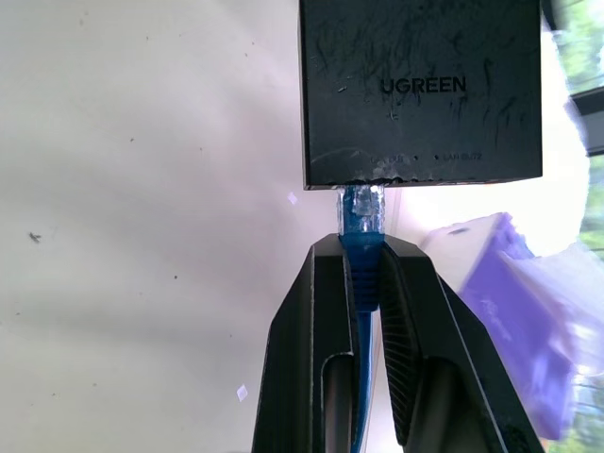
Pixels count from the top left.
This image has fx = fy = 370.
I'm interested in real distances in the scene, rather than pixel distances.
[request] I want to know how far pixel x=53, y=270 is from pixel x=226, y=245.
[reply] 6.7 centimetres
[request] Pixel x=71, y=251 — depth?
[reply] 12.0 centimetres
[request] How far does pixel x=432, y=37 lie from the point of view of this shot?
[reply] 8.0 centimetres
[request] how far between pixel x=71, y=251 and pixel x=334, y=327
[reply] 9.9 centimetres
